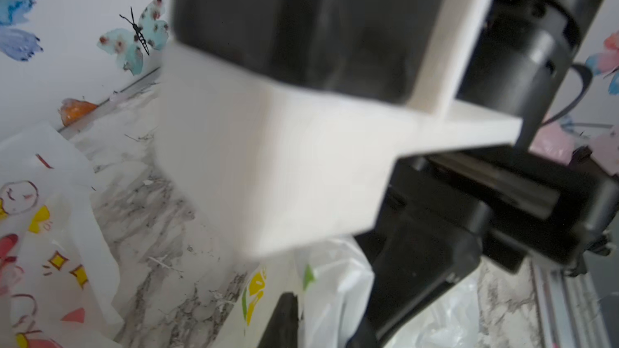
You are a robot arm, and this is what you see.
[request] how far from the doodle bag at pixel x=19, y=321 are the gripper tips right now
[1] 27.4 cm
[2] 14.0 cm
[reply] [1] 27.4 cm
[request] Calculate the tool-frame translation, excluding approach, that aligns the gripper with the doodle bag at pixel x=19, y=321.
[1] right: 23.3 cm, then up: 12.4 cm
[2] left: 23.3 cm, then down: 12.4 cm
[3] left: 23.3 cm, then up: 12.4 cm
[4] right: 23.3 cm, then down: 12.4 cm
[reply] [2] left: 23.3 cm, then down: 12.4 cm
